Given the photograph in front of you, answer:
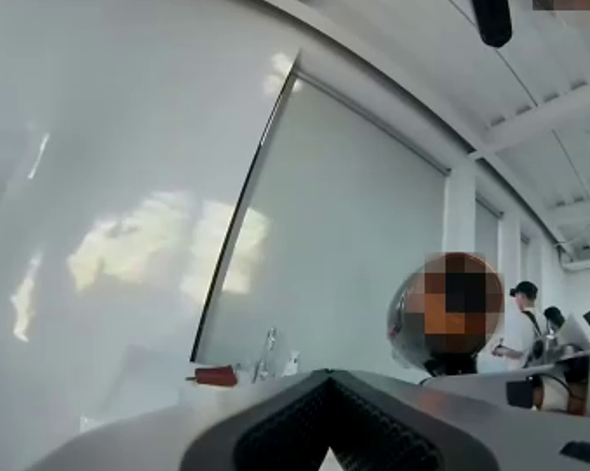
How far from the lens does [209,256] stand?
41.98 inches

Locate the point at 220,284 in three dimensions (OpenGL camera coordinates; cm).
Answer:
(-34.9, -22.4, -119.8)

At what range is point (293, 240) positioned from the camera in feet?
4.635

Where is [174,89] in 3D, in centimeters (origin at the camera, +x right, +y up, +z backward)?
(-59.8, 71.9, -117.1)

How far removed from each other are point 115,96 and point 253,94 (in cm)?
68.7

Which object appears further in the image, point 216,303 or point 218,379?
point 216,303

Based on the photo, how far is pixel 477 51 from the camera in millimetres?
1467

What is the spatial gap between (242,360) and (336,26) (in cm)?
207.7

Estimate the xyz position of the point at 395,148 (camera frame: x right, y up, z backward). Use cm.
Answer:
(81.6, 72.5, -201.5)

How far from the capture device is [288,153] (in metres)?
1.541

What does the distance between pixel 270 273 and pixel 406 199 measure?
1.239m

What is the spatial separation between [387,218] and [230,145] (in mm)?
1133

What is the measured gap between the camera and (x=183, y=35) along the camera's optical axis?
1.259 m

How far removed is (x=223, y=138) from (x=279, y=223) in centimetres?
51.2

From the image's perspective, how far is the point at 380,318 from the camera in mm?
1531

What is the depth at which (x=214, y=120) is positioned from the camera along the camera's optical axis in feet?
4.010

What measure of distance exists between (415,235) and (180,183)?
160.5 centimetres

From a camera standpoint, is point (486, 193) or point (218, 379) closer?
point (218, 379)

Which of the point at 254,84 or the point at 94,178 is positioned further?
the point at 254,84

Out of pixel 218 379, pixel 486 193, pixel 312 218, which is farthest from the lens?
pixel 486 193

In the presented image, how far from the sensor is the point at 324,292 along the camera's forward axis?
4.633 ft

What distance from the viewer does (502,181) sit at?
2399 millimetres

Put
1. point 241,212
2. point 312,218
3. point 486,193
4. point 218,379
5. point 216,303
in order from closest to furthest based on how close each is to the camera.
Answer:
point 218,379 < point 216,303 < point 241,212 < point 312,218 < point 486,193
